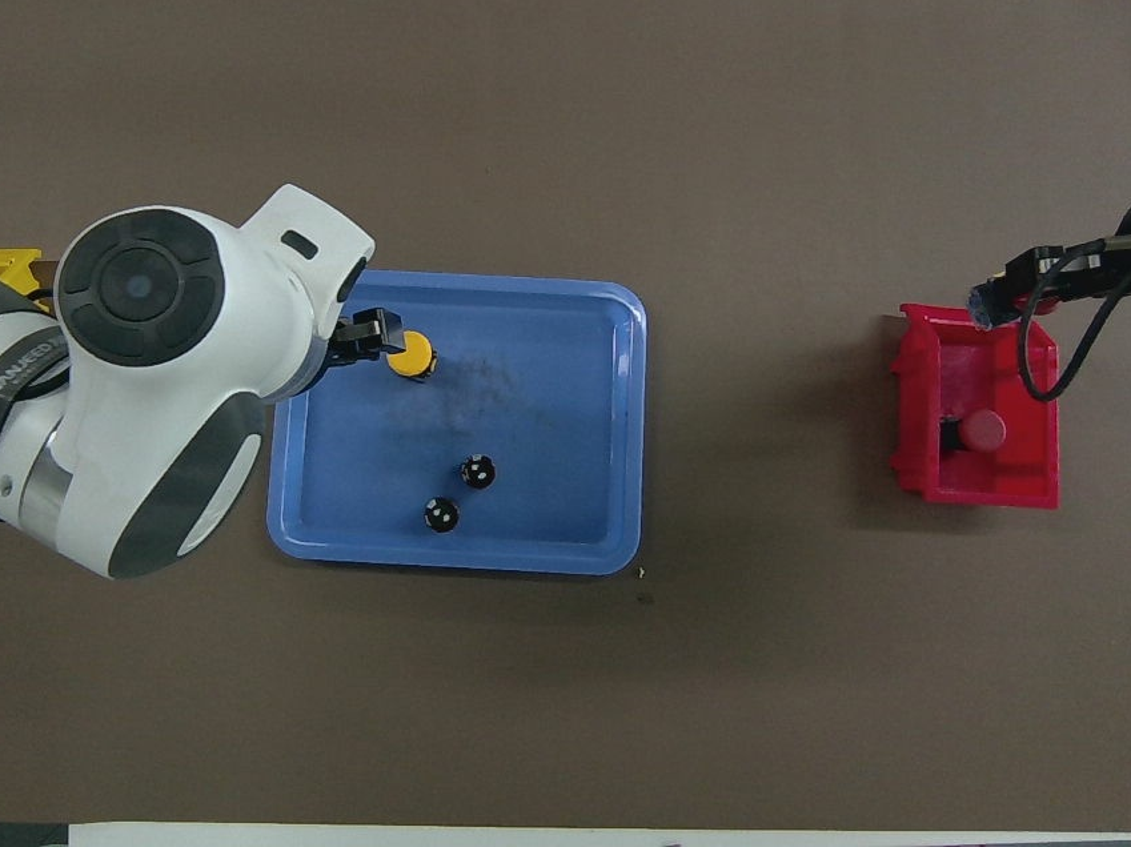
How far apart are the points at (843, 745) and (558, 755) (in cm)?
25.5
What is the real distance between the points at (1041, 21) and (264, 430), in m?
0.88
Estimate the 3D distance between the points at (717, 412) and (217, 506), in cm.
53.4
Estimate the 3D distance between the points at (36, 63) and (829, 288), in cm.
79.4
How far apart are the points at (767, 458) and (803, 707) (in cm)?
22.4
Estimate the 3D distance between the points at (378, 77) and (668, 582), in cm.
55.3
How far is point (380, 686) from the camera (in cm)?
82.0
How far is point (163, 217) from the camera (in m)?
0.39
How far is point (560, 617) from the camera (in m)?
0.83
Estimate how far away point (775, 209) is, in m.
0.88
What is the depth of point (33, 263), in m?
0.83
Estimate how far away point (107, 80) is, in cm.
88.4
